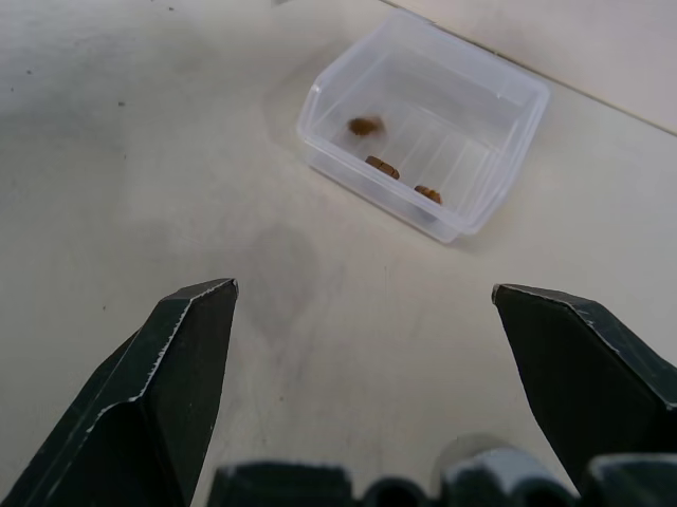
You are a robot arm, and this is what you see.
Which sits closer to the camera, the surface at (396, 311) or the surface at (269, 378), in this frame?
The surface at (269, 378) is closest.
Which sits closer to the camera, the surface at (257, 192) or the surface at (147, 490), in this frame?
The surface at (147, 490) is closest.
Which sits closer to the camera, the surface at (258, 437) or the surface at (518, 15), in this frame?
The surface at (258, 437) is closest.
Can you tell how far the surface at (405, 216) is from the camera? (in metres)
The surface at (405, 216) sits about 0.211 meters away.
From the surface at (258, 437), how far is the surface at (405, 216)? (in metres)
Somewhere around 0.123 meters.
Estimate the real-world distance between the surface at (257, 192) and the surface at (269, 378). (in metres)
Estimated: 0.090 meters.
